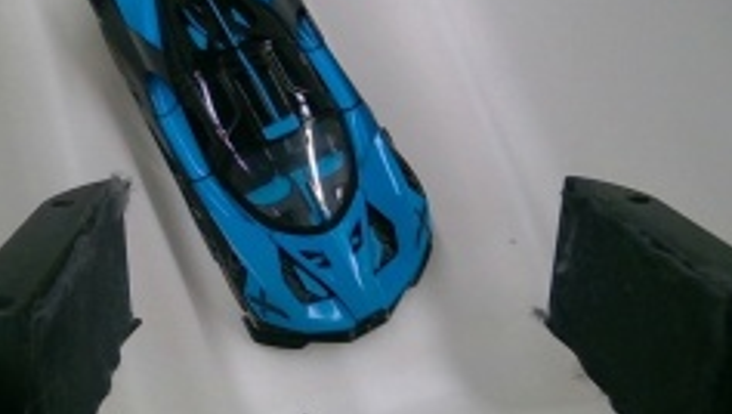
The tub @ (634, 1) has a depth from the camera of 19.4 cm.
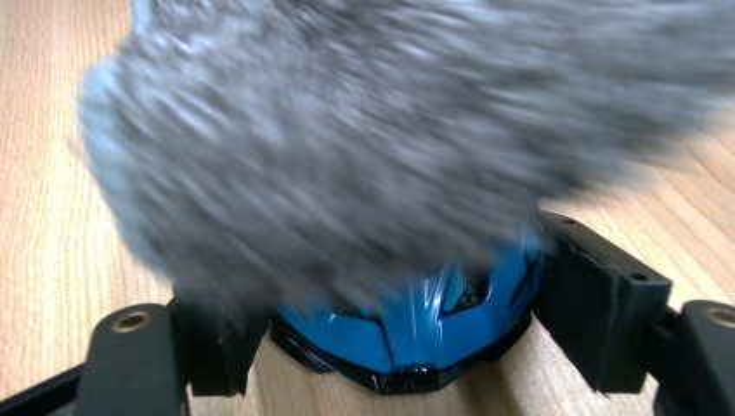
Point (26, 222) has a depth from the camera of 11.3 cm.
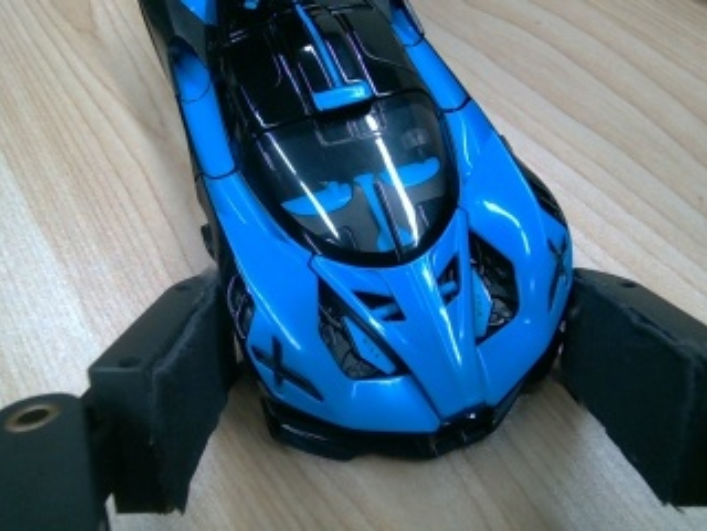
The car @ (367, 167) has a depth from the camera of 8.0 cm.
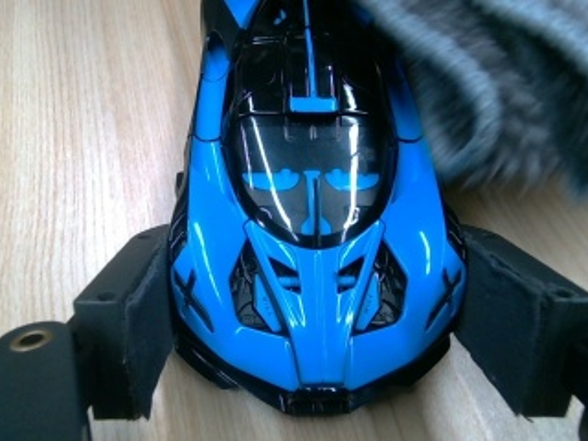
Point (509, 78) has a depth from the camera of 9.0 cm.
